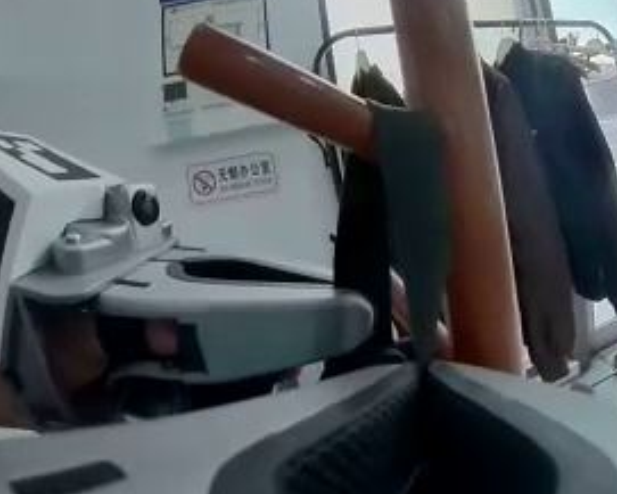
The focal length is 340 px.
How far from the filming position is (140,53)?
0.90 meters

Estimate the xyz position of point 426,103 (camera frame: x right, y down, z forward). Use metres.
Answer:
(0.040, -0.052, 0.111)

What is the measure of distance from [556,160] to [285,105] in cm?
78.3

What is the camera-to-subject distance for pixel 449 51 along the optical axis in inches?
4.10

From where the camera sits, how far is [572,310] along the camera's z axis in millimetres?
637

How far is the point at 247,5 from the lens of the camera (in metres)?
0.84

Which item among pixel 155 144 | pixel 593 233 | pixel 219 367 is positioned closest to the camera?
pixel 219 367

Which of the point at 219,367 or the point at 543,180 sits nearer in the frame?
the point at 219,367

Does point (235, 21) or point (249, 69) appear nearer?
point (249, 69)

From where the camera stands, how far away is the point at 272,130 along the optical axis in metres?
0.92

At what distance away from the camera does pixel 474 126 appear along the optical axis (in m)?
0.11

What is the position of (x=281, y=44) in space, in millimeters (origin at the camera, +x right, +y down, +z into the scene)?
(-101, -535, 860)

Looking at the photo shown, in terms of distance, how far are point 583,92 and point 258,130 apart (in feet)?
2.76

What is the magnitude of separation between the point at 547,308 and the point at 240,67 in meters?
0.80

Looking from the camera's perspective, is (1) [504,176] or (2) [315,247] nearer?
(1) [504,176]

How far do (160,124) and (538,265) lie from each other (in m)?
1.02

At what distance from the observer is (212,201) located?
97.5 centimetres

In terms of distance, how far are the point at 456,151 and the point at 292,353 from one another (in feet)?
0.32

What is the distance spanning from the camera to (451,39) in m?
0.10

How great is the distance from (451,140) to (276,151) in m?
0.86

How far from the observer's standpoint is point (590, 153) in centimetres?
57.3

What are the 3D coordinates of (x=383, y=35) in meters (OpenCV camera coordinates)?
(0.180, -0.593, 0.844)

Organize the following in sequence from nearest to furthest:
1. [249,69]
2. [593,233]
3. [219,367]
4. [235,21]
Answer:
[249,69], [219,367], [593,233], [235,21]
